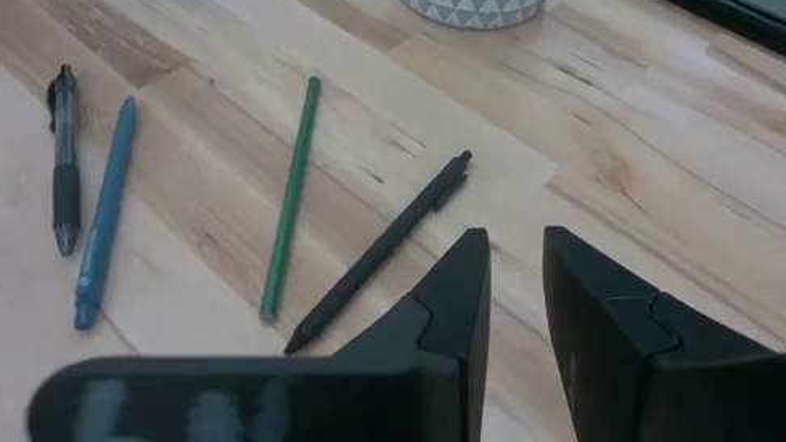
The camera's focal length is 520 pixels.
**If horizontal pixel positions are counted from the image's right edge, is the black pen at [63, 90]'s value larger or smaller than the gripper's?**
larger

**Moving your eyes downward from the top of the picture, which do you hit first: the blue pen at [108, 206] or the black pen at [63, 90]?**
the black pen

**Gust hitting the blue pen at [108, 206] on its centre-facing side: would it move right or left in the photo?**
left

